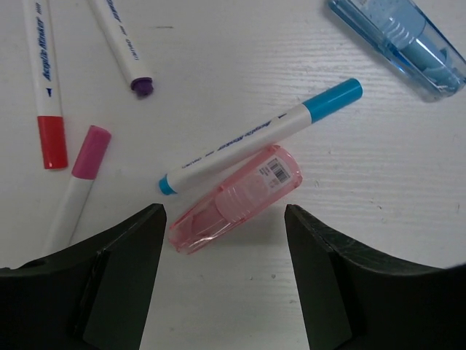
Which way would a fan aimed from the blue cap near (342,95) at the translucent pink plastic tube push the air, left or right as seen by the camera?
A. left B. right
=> A. left
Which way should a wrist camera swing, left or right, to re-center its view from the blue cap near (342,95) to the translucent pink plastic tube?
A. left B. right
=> A. left
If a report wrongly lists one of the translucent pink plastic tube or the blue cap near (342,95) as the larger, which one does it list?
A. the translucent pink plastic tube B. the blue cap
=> B. the blue cap
